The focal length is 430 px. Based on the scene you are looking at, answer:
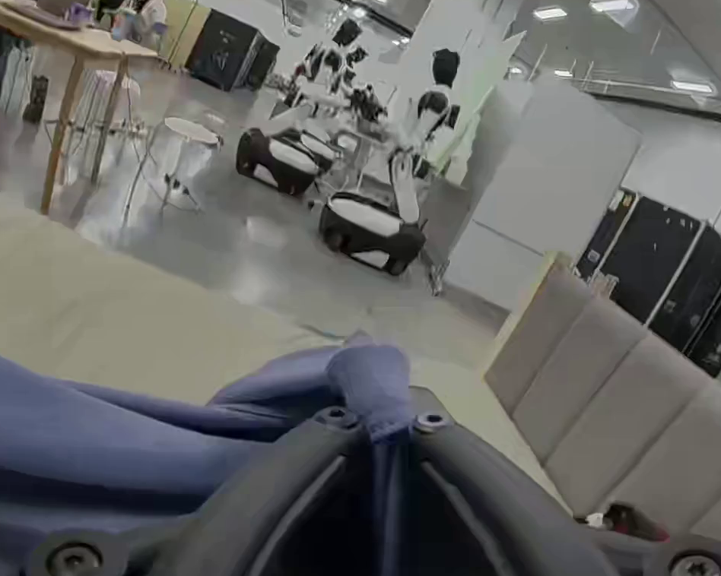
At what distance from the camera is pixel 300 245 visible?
269.3 centimetres

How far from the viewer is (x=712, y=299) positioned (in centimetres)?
335.4

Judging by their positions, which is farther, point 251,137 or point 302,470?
point 251,137

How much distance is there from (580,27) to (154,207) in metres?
7.41

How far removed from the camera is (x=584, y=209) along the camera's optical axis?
2869 mm

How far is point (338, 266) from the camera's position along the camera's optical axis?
8.738 ft

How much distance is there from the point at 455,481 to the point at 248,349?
72.5cm

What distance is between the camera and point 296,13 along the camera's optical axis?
21.314ft

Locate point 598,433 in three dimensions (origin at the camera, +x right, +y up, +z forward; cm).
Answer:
(42.3, -28.5, 69.5)

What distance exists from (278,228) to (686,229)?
337.9 centimetres

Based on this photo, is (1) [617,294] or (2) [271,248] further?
(1) [617,294]

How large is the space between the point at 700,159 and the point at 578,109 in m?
4.62

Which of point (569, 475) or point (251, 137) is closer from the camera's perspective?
point (569, 475)

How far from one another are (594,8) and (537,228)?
18.273ft

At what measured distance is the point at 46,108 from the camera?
92.35 inches

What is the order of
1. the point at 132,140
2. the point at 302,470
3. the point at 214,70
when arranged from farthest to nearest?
the point at 214,70, the point at 132,140, the point at 302,470

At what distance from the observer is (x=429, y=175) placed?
311.9cm

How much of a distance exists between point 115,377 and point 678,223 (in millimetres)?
4144

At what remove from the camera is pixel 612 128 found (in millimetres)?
2613

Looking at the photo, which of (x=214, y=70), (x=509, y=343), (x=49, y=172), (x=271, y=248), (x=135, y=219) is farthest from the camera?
(x=214, y=70)

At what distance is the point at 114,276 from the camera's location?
0.73 meters

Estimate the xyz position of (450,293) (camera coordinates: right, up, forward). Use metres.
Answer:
(0.653, -0.051, 3.123)

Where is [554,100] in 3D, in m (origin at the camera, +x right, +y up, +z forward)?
(1.324, 1.239, 2.538)
